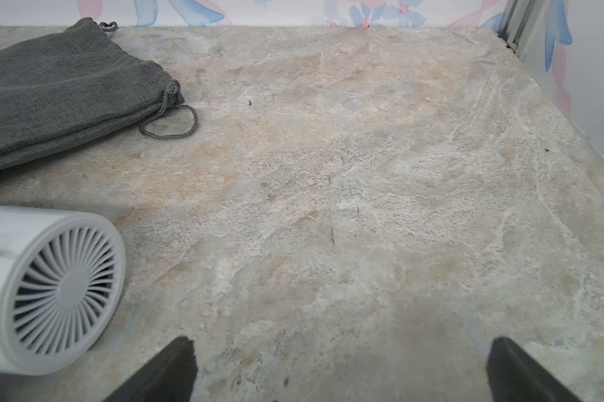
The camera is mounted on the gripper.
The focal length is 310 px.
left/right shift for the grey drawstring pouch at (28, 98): 27 centimeters to the left
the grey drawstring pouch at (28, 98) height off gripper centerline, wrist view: 3 centimeters up
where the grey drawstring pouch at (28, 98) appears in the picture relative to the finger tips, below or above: above
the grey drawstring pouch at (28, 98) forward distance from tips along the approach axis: 20 centimeters
